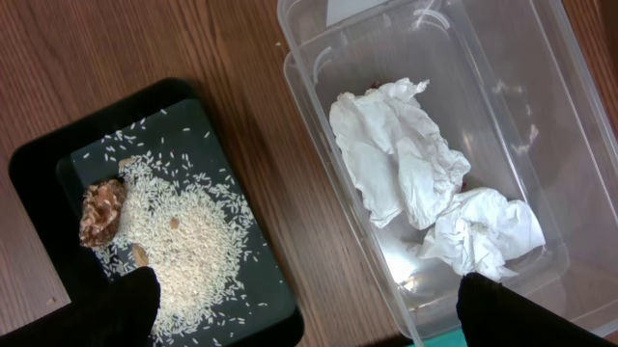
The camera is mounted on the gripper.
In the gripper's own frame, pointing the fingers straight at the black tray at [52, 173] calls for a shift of 0.26m to the left and 0.06m down.
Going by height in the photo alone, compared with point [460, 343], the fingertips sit higher.
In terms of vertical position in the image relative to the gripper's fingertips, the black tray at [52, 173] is further up.
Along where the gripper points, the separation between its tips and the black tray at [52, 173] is 0.21m.
